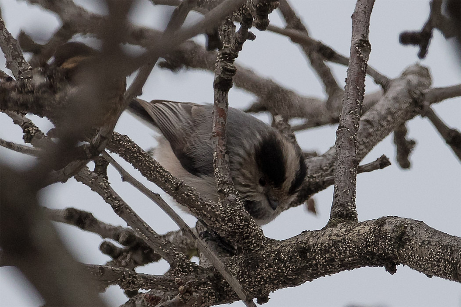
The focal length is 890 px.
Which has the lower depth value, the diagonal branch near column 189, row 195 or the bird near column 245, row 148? diagonal branch
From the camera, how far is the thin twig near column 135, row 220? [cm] 30.0
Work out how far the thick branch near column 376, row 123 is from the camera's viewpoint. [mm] 380
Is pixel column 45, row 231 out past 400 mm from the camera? No
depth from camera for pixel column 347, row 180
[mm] 303
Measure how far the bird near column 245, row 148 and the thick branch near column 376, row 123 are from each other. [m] 0.058
